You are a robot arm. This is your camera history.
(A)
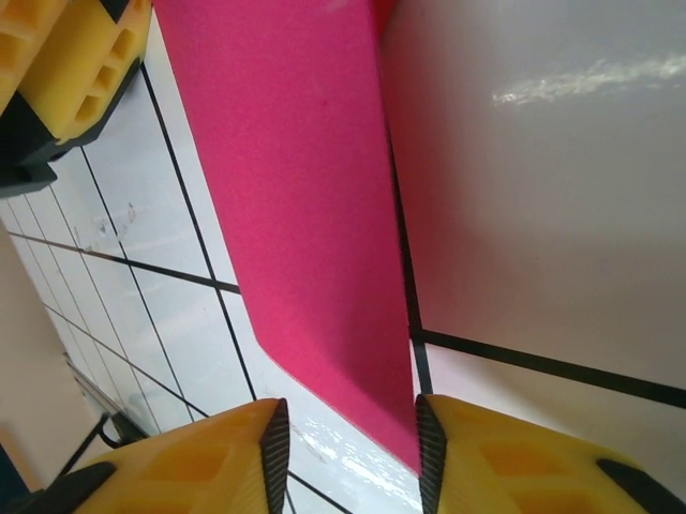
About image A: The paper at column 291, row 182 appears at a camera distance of 11 centimeters.
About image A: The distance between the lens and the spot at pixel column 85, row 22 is 11 centimeters.
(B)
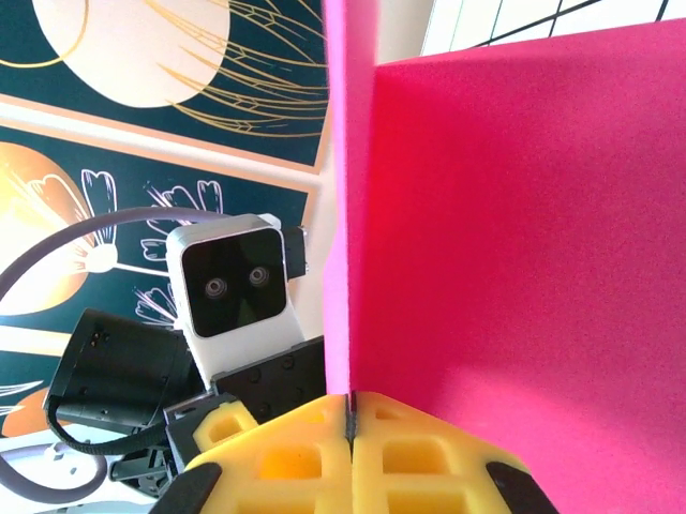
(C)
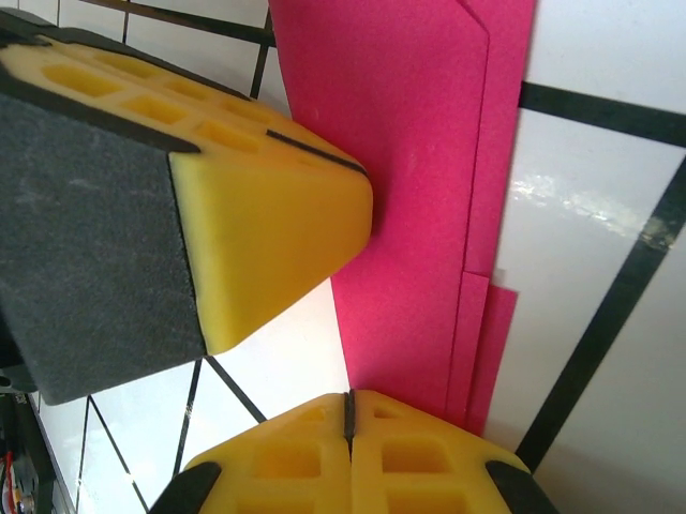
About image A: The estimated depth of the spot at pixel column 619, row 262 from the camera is 7 centimeters.
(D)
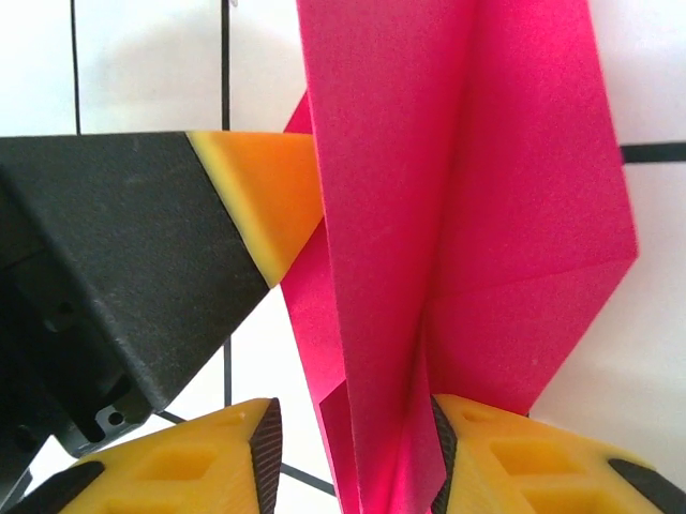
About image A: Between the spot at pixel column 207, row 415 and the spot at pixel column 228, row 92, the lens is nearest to the spot at pixel column 228, row 92.
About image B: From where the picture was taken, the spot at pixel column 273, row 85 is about 63 centimeters away.
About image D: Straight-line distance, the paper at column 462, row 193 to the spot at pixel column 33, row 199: 9 centimeters.
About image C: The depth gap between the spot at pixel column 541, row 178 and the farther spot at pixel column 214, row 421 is 8 centimeters.
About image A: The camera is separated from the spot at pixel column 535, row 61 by 7 centimeters.
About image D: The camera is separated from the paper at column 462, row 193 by 10 centimeters.
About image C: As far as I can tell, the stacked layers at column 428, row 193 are 8 centimeters from the camera.
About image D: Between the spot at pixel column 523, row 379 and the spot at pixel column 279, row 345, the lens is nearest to the spot at pixel column 523, row 379.
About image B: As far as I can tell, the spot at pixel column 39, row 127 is 59 centimeters from the camera.
